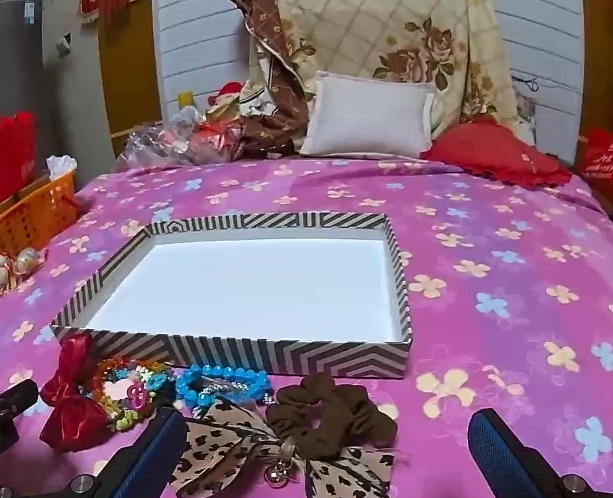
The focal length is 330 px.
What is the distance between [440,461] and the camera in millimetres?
161

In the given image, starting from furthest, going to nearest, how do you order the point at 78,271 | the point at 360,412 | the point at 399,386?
the point at 78,271, the point at 399,386, the point at 360,412

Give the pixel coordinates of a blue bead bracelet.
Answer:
(222, 385)

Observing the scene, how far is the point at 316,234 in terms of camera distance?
425 millimetres

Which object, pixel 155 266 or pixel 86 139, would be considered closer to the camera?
pixel 155 266

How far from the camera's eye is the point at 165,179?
2.785 ft

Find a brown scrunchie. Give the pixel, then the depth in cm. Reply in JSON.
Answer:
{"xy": [330, 417], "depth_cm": 15.7}

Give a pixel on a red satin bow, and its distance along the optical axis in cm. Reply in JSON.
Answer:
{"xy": [73, 409], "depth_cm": 18.4}

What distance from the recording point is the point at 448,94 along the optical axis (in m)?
1.029

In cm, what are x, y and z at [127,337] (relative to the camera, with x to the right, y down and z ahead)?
(-14.5, 6.4, 23.4)

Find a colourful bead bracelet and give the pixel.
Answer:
[124,393]

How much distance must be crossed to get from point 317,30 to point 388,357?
1195 mm

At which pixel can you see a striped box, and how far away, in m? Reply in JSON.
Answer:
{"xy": [287, 353], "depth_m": 0.221}

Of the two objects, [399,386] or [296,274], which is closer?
[399,386]

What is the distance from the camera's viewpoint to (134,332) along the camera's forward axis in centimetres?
23.0

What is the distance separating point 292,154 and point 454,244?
78.3 centimetres

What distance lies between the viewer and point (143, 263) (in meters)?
0.415

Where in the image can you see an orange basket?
(21,219)

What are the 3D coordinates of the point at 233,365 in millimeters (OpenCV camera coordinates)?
(-55, 86, 235)

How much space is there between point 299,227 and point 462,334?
0.238 metres

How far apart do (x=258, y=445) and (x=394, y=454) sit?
0.272 ft

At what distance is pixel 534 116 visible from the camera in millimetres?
1031

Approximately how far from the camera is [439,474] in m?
0.153
